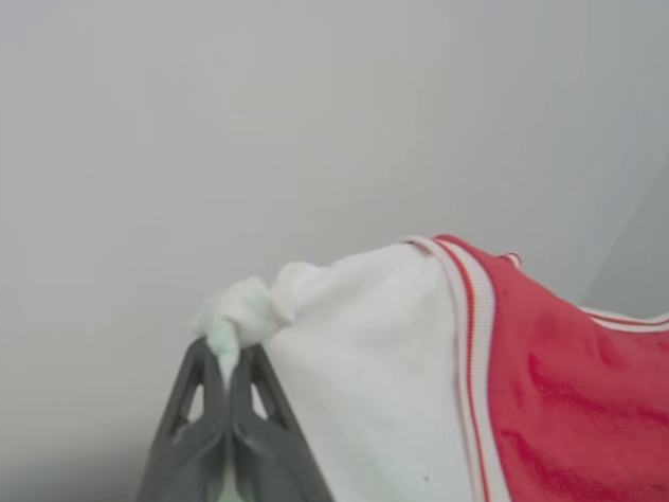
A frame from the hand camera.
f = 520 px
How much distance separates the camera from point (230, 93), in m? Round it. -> Approximately 0.41 m.
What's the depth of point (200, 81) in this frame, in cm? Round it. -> About 39 cm.
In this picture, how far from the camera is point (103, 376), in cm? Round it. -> Close to 47 cm.
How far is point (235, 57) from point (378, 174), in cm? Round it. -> Around 18 cm.
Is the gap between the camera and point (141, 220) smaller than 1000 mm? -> yes
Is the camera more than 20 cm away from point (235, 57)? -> yes
